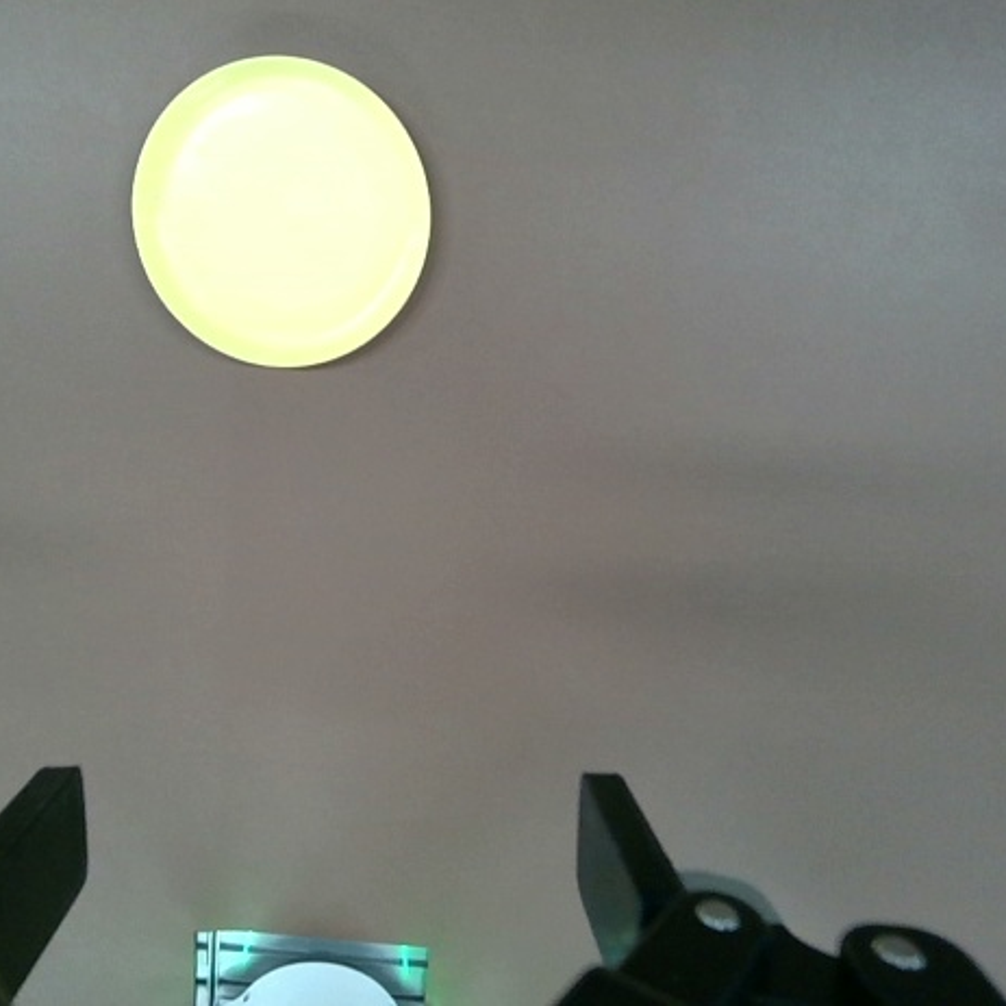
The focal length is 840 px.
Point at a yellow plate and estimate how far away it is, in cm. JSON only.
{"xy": [279, 207], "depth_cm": 53.2}
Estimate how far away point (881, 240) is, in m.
0.54
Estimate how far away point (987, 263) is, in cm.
53.8
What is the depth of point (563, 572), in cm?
60.3
